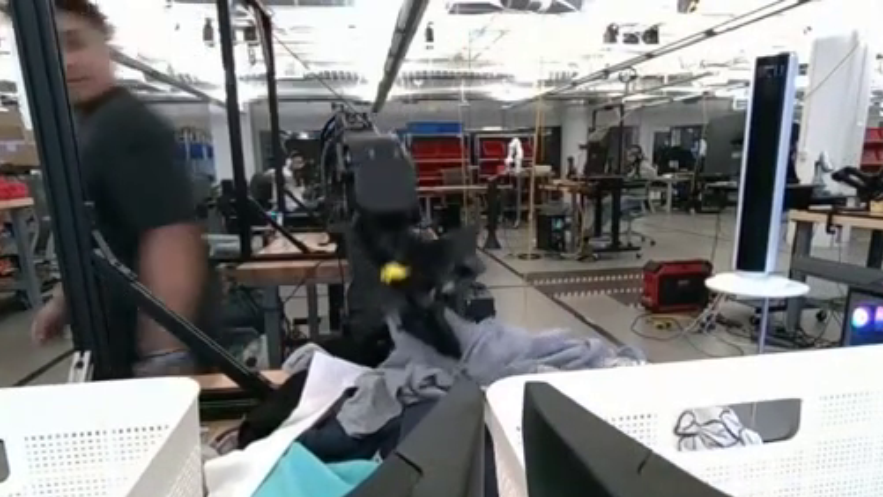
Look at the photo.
> Operator question: is the teal garment at (304, 485) on the right of the gripper? Reply YES or NO.
NO
> tcp to the teal garment at (304, 485) along the approach axis, how far
Use a full sentence.
The teal garment at (304, 485) lies ahead of the gripper tips, along the gripper axis, by 277 millimeters.
> In the tool frame, what's the up/down move from the current aim to the teal garment at (304, 485)? Use a full sentence.
In the gripper frame, the vertical correction needed to align with the teal garment at (304, 485) is 225 millimeters down.
